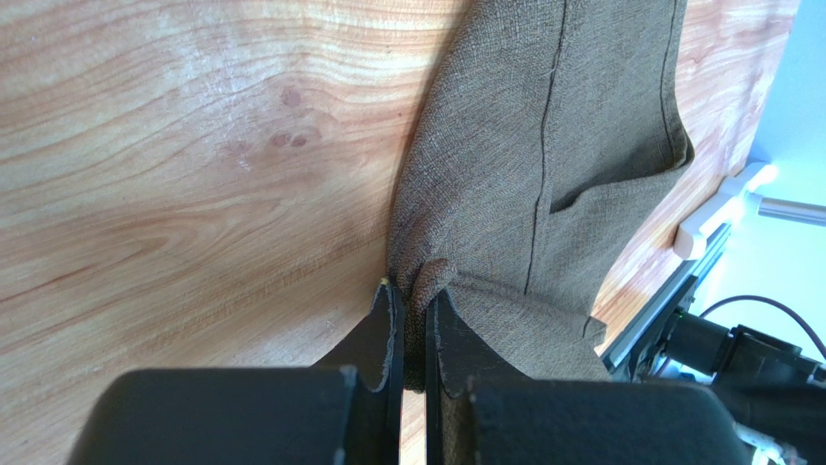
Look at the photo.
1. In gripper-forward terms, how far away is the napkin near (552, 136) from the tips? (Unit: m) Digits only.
0.081
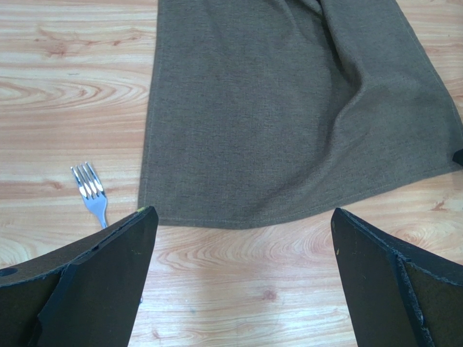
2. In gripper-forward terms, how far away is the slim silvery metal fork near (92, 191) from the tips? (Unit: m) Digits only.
0.130
